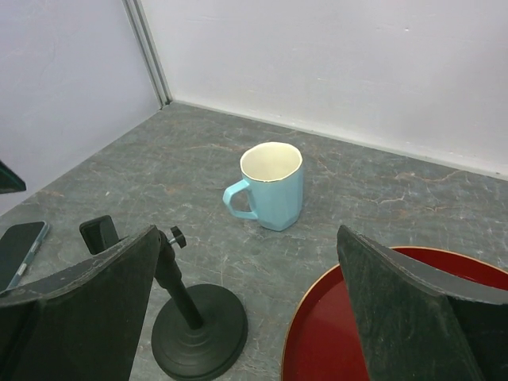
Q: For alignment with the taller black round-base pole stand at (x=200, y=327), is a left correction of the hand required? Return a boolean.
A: true
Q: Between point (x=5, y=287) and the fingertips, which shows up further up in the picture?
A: In the picture, the fingertips appear further up.
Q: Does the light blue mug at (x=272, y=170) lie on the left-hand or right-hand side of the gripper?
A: Right, no doubt.
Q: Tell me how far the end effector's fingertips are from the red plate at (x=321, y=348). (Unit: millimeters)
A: Roughly 247mm.
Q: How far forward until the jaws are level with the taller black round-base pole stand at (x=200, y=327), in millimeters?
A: 29mm ahead.
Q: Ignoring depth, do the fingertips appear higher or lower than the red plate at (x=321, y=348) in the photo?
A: In the photo, the fingertips appear higher than the red plate at (x=321, y=348).
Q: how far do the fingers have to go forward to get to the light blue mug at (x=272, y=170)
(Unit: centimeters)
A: Roughly 23.3cm.
